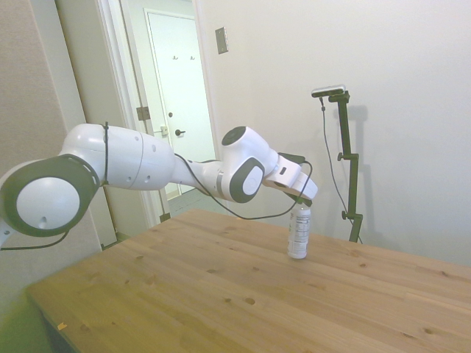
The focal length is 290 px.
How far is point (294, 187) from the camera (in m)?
0.715
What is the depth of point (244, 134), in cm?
66.4
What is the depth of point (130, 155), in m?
0.485
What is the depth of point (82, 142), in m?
0.451
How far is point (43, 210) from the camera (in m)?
0.366
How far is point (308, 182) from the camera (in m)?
0.723
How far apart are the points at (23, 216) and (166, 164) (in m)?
0.230
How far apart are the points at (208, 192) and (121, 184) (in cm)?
26.5
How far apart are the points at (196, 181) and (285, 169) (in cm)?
22.4
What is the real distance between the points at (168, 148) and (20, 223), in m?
0.259
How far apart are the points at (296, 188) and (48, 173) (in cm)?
51.5
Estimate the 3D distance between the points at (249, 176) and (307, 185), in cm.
16.2
